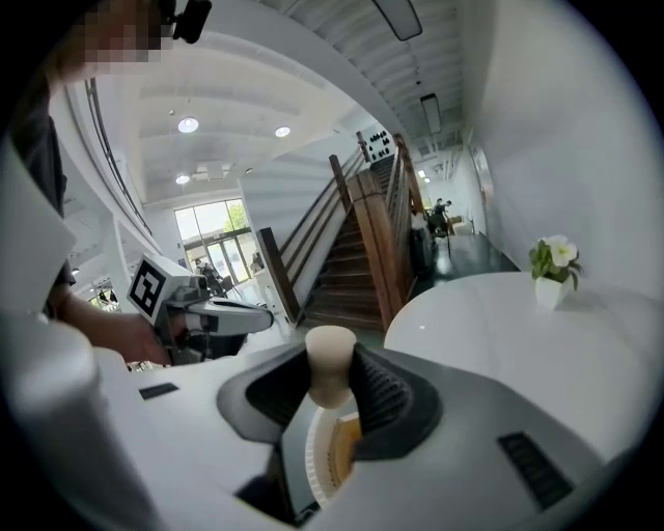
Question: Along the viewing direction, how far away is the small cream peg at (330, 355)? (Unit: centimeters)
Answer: 9.7 centimeters.

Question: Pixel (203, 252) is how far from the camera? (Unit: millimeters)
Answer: 5267 millimeters.

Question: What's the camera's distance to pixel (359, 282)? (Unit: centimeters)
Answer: 188.2 centimeters.

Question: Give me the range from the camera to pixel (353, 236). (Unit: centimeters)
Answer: 250.7 centimeters.

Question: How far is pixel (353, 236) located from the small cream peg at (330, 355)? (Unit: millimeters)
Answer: 2493 millimeters.

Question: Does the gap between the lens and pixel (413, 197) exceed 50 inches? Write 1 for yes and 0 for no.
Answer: 1

